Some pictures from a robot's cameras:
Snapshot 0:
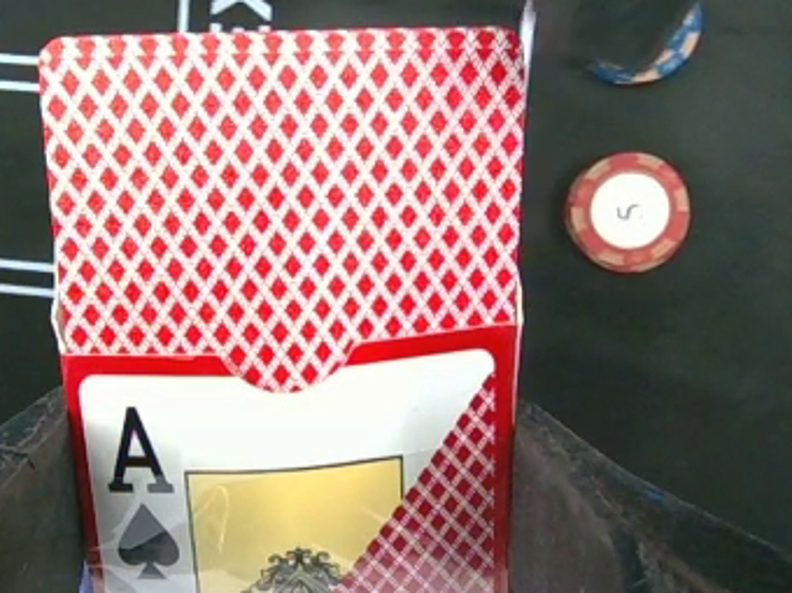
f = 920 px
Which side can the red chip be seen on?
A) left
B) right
B

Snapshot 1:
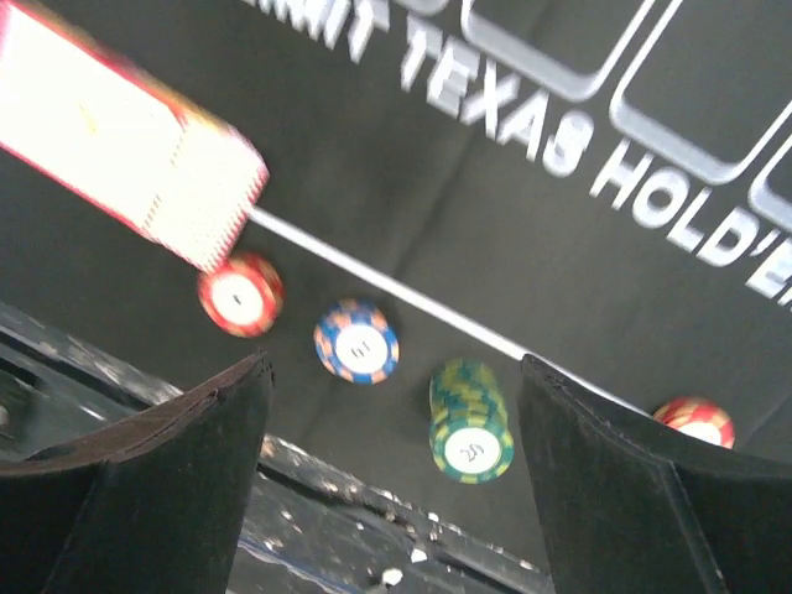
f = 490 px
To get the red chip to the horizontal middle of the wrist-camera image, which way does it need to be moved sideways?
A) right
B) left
A

